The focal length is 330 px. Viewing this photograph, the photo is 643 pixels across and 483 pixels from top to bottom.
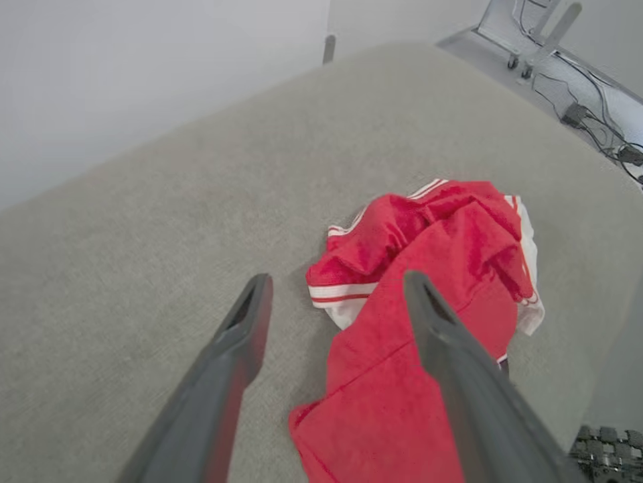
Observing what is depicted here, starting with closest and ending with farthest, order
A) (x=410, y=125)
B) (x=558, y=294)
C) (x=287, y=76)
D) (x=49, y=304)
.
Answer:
1. (x=49, y=304)
2. (x=558, y=294)
3. (x=410, y=125)
4. (x=287, y=76)

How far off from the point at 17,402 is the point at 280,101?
15.37 inches

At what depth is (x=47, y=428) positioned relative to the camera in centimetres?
21.7

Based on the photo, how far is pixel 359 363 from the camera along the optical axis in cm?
21.1

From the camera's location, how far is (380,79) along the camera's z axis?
491 mm

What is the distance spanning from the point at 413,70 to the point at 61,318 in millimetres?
558

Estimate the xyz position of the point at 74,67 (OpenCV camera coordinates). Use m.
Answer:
(-0.286, -0.201, 0.379)

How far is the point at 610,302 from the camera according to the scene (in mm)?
345

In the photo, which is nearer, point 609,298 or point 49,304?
point 49,304

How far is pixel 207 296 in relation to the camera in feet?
0.892

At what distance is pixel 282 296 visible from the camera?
0.911 ft

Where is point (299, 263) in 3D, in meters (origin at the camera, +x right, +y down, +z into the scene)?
(-0.020, 0.020, 0.295)

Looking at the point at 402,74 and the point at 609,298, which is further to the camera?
the point at 402,74

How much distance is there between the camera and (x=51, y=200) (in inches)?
12.59

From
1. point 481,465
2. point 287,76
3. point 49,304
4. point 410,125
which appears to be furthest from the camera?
point 287,76

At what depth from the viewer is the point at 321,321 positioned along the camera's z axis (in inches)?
10.70

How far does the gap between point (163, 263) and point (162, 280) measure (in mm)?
16

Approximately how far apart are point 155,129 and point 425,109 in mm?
404

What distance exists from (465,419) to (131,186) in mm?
357

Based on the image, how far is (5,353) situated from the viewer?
0.239 m

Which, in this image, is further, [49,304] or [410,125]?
[410,125]

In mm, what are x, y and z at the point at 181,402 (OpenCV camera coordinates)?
(-27, 31, 66)

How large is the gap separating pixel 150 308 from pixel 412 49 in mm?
587
